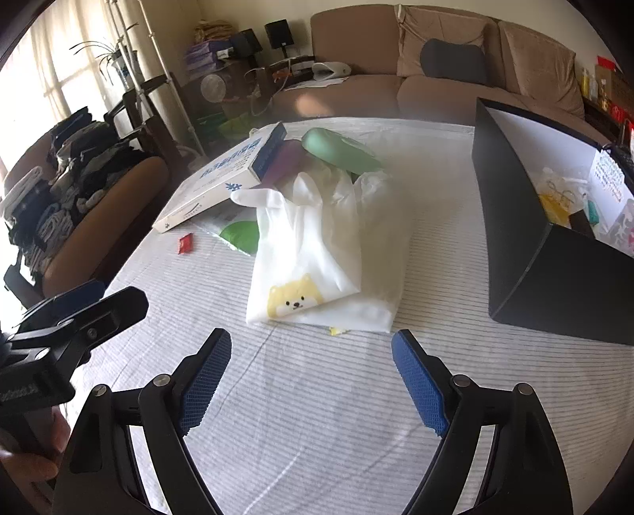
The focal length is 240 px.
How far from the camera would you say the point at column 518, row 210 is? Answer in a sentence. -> The point at column 518, row 210 lies at roughly 5.4 inches from the camera.
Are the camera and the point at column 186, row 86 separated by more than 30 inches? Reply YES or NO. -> YES.
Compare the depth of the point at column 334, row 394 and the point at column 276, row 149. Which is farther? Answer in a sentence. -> For the point at column 334, row 394 versus the point at column 276, row 149, the deeper object is the point at column 276, row 149.
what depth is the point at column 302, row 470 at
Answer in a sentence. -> Along the camera's viewing axis, the point at column 302, row 470 is 5.3 inches out.
